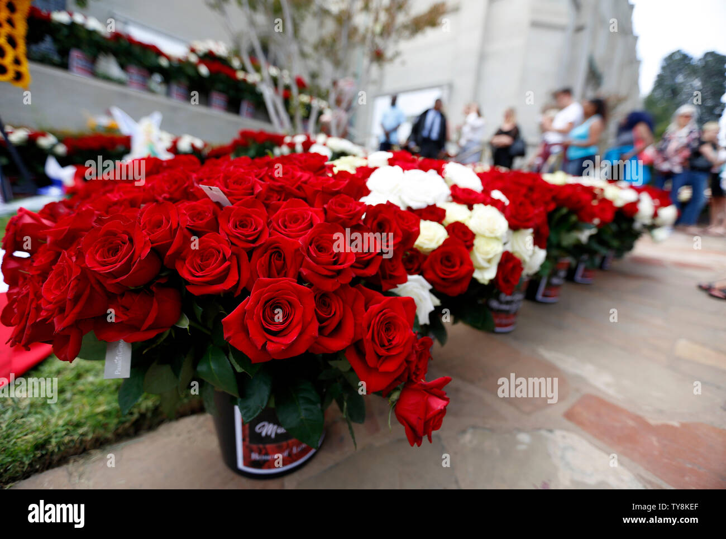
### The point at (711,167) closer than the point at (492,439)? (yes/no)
No.

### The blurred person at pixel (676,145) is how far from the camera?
15 ft.

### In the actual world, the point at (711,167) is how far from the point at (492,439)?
17 ft.

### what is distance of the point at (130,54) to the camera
16 ft.

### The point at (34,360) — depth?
4 ft.

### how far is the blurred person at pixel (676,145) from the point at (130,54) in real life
22 ft.

